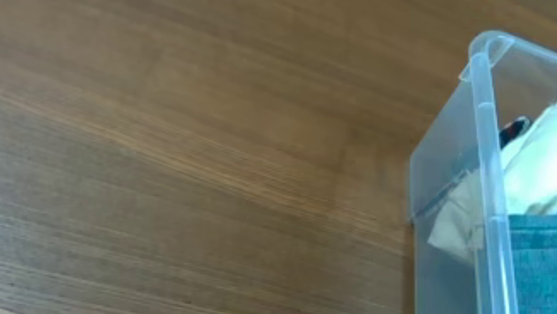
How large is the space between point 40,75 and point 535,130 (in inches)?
13.52

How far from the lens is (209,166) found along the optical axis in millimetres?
412

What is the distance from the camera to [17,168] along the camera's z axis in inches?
14.74

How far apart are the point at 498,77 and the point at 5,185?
0.337 m

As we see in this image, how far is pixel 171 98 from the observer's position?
0.434 metres

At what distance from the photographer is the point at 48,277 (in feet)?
1.128

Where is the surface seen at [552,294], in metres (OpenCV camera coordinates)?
(0.149, 0.075, 0.281)

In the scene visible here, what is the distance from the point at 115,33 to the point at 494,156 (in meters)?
0.301

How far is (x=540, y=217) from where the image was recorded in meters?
0.299

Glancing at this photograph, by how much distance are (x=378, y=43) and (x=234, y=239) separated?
25.5 cm

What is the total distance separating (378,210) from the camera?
43.3 cm

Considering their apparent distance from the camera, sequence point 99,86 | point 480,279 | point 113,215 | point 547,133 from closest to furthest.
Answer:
point 480,279 → point 547,133 → point 113,215 → point 99,86

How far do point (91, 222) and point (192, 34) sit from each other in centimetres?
18.3

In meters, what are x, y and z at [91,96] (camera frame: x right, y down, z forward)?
(-0.130, -0.042, 0.416)

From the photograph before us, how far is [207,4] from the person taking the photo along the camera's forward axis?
495mm

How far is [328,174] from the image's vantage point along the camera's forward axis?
0.437 metres

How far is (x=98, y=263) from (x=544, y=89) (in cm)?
33.3

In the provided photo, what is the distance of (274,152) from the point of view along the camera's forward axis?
0.434 meters

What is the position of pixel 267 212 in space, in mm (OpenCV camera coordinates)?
(-7, 40, 405)

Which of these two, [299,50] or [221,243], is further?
[299,50]

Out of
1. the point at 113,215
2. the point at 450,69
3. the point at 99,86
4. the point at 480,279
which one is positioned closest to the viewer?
the point at 480,279

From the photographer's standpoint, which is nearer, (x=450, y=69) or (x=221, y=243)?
(x=221, y=243)

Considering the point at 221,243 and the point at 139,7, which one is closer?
the point at 221,243
